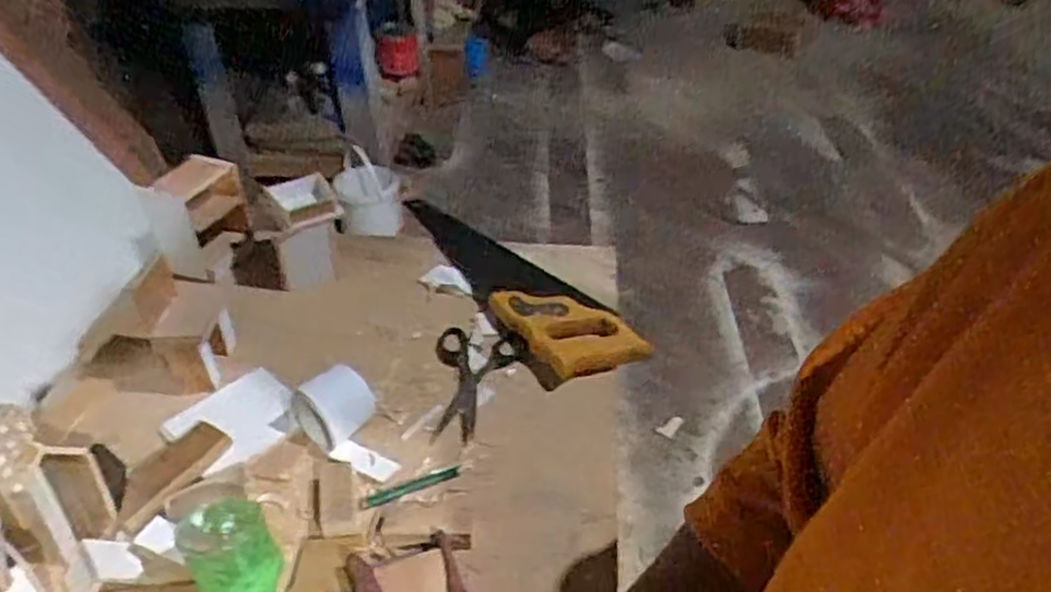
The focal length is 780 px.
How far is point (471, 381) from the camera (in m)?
0.72
